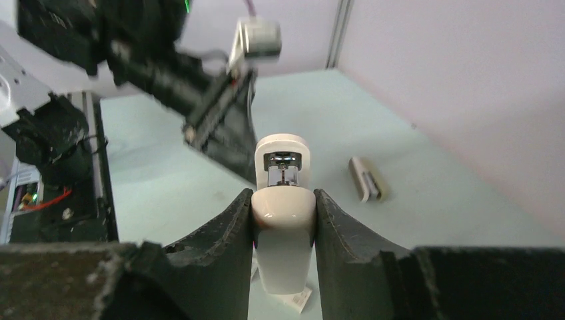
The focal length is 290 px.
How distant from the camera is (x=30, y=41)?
0.907 feet

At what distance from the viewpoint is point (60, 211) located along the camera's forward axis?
0.439 m

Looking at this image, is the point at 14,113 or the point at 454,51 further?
the point at 454,51

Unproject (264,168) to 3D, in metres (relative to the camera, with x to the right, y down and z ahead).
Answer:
(-0.011, 0.004, 0.149)

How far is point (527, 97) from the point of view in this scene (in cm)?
53.6

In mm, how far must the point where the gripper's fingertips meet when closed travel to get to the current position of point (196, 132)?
166

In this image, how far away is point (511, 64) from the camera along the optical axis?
21.44 inches

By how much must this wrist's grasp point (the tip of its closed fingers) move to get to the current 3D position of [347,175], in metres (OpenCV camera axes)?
(0.128, 0.012, 0.435)

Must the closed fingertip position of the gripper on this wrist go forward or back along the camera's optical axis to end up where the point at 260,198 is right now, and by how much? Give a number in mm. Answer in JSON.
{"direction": "back", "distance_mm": 32}

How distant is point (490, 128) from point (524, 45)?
0.543 feet

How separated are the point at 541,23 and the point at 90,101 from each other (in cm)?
92.6

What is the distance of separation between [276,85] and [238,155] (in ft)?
1.898

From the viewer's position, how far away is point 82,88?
0.692m

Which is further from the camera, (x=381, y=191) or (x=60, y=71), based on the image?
(x=60, y=71)

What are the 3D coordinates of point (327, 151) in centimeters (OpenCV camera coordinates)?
(9.4, -2.1, 63.7)

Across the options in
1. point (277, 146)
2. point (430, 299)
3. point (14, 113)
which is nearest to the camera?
point (430, 299)

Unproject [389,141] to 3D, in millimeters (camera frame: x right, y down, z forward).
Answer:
(252, -45, 692)

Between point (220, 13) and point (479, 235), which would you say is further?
point (220, 13)

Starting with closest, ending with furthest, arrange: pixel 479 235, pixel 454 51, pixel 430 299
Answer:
pixel 430 299 < pixel 479 235 < pixel 454 51

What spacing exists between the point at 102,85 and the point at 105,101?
0.060 m

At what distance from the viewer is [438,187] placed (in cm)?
59.1

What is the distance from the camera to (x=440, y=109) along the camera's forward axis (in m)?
0.694

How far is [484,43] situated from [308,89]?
0.427m

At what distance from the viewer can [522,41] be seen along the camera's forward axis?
522mm

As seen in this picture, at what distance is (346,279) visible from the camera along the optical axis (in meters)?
0.067

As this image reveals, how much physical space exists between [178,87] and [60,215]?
0.319m

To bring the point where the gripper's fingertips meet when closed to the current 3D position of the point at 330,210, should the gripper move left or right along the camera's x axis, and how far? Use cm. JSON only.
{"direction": "right", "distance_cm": 1.8}
